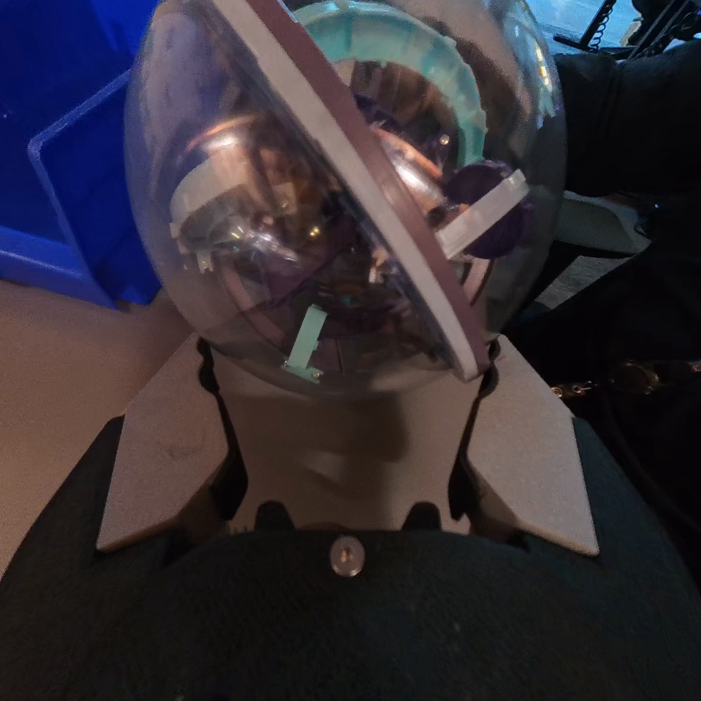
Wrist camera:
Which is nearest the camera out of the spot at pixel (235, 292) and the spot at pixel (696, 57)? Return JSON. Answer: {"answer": "spot at pixel (235, 292)"}
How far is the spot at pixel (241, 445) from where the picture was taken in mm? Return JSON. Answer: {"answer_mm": 159}
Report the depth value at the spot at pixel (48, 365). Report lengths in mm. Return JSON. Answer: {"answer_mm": 161}
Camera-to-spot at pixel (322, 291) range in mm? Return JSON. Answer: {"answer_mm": 76}
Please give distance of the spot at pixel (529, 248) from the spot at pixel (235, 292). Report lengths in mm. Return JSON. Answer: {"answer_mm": 83}
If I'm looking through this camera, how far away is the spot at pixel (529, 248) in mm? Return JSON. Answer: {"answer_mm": 82}
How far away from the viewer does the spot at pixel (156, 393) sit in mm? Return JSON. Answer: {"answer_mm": 89}
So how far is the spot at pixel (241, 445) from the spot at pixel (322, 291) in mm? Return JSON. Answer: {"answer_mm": 118}
